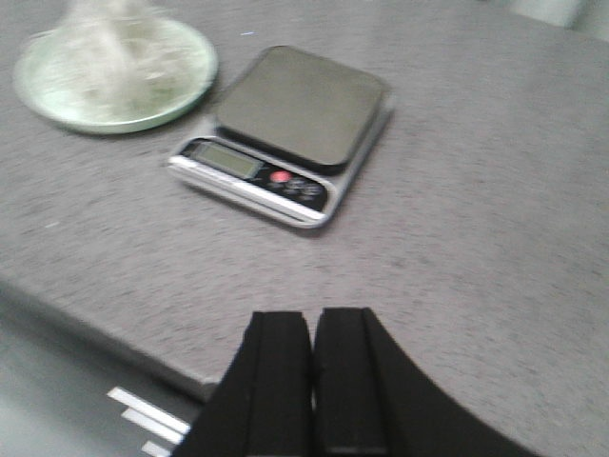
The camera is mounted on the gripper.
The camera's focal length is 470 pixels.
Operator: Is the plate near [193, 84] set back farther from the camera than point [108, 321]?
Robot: yes
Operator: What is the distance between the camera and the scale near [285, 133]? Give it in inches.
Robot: 16.3
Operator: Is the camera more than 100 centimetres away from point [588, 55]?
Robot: no
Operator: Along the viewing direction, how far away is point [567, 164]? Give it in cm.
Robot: 47.9
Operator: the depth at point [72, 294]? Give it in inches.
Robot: 13.3
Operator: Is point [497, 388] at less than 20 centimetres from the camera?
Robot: no
